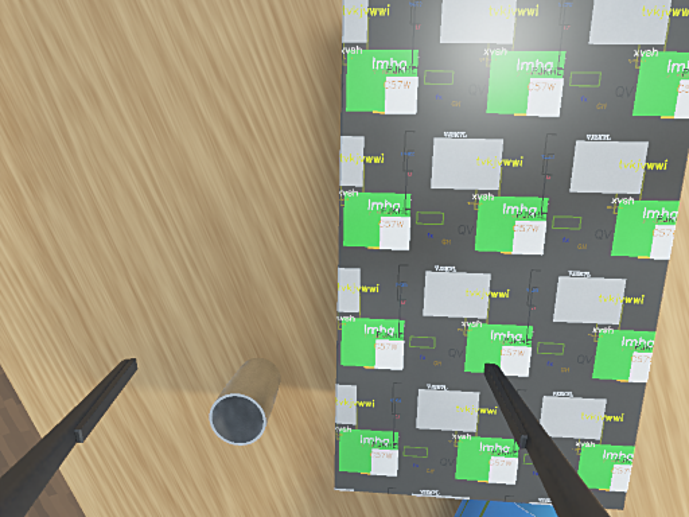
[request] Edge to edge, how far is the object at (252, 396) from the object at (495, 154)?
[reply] About 41 millimetres.
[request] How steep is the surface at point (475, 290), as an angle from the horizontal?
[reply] About 0°.
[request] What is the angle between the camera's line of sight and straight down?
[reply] About 14°.
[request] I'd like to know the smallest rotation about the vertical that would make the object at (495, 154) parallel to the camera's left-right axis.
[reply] About 89°.
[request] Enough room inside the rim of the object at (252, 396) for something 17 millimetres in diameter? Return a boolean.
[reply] True
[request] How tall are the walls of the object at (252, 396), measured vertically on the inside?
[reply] About 47 millimetres.
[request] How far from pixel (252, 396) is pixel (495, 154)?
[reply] About 174 millimetres.
